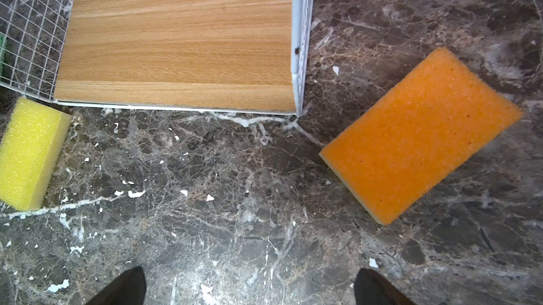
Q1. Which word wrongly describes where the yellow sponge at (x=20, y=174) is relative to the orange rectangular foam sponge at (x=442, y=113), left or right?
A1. right

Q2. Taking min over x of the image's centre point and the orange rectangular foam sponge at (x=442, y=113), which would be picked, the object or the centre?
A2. the centre

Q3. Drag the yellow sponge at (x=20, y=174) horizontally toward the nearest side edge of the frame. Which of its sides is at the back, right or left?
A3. right

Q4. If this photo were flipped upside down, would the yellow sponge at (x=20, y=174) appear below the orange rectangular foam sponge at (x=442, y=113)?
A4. no

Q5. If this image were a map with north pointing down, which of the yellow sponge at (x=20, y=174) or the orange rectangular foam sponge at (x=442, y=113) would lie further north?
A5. the yellow sponge

